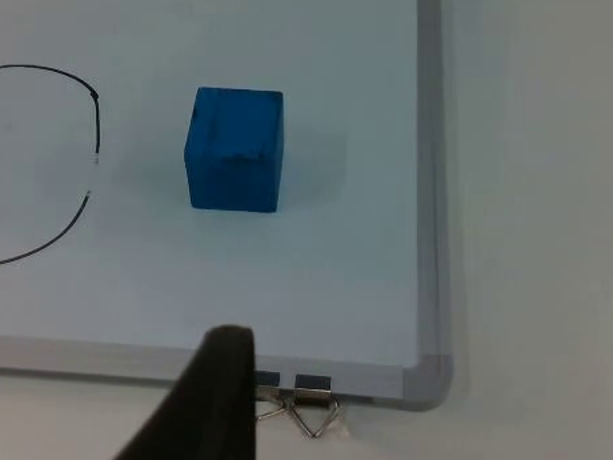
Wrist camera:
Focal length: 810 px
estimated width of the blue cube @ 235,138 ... 5.0 centimeters
